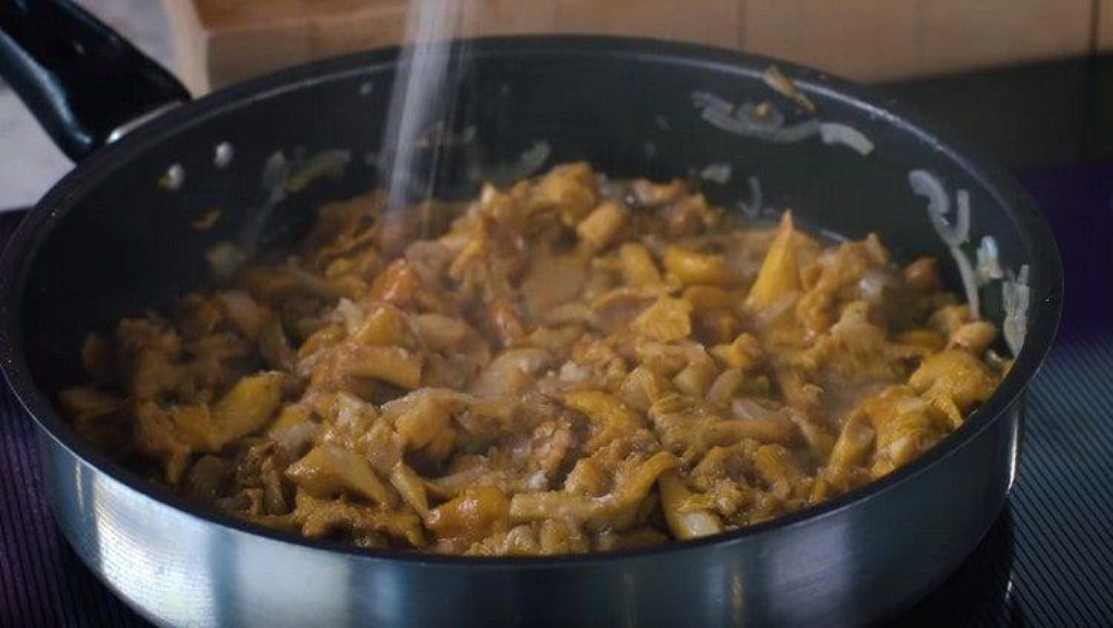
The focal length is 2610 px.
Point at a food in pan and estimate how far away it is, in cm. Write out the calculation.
Location: (536, 371)
Endpoints: (61, 394), (996, 357)
Span in the image = √((996 − 61)² + (394 − 357)²) = 936 px
True span ≈ 24.5 cm
Distance from the camera = focal length × true span ÷ span in the image = 2610 × 24.5 ÷ 936 = 68.3 cm
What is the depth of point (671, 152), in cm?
77.8
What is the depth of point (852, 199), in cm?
75.7
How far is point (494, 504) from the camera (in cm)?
61.4
